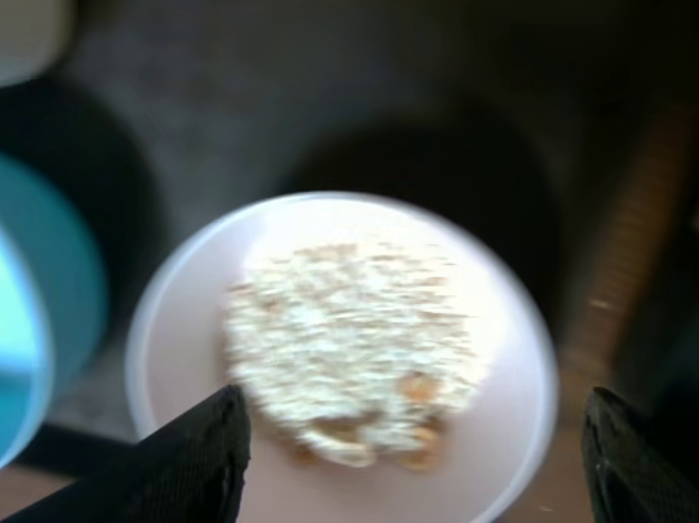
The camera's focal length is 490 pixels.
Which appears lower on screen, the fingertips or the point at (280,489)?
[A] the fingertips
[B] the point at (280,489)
B
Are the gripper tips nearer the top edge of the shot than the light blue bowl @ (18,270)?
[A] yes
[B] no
B
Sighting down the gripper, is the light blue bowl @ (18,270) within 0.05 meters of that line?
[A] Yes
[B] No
B
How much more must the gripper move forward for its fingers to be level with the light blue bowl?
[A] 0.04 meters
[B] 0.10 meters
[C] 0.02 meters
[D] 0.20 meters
A
